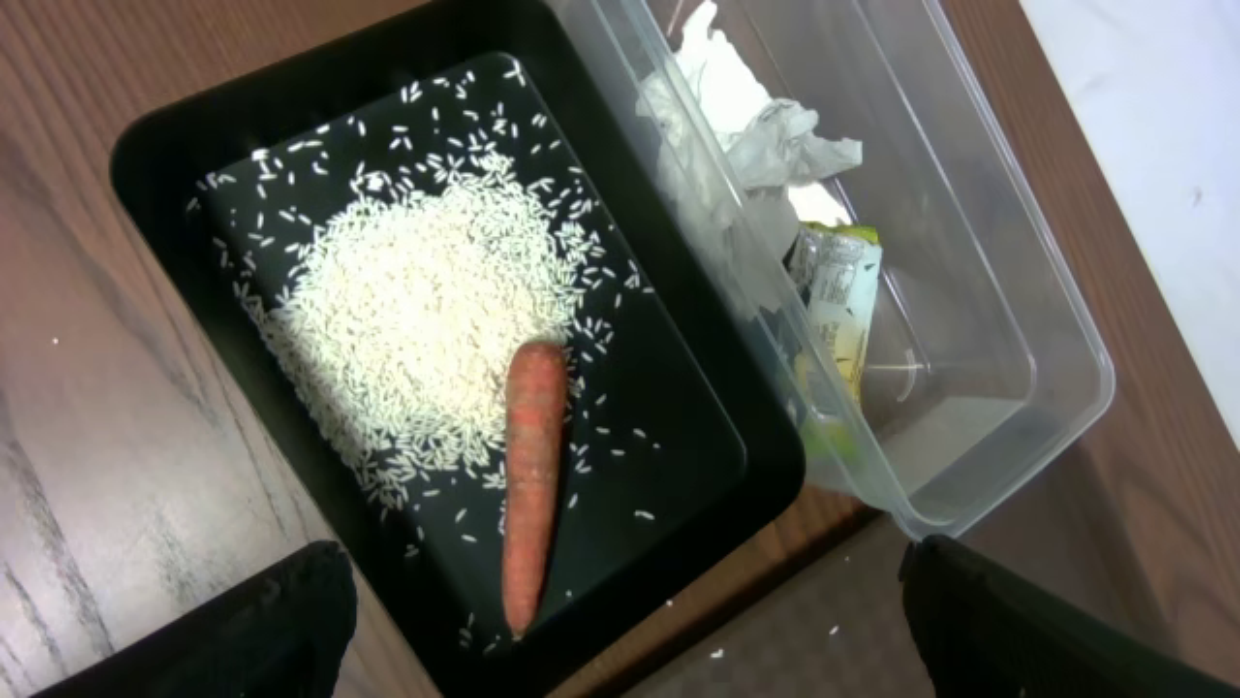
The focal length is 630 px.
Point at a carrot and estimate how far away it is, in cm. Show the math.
Pixel: (535, 396)
Edge pixels: (531, 623), (537, 342)
Apparent size = √((537 - 531)² + (623 - 342)²) = 281 px
Physical size ≈ 12.7 cm
Distance = focal length · physical size / apparent size = 630 · 12.7 / 281 = 28.5 cm
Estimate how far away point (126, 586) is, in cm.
25.3
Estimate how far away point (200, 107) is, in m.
0.241
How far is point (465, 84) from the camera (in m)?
0.302
